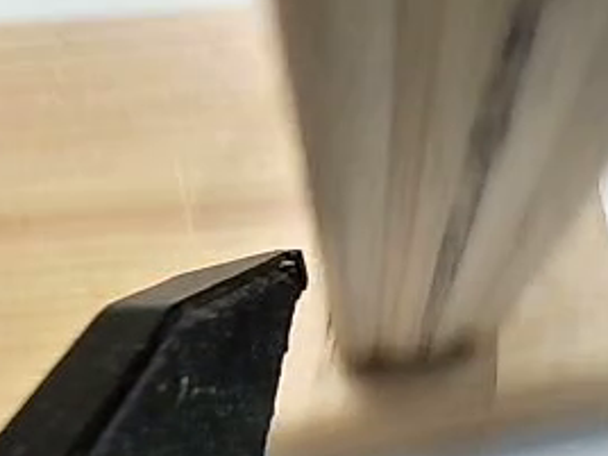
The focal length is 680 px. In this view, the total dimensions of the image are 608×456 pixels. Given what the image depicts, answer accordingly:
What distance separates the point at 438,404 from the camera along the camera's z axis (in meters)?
0.150

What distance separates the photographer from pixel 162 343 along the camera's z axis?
0.073m

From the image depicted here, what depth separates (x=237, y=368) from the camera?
0.086 meters

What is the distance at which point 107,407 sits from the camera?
0.217 feet

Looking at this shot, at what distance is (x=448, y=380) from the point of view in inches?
5.95

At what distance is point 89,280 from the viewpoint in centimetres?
17.4

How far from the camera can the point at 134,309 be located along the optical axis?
0.078m

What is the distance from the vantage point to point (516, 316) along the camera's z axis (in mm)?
155
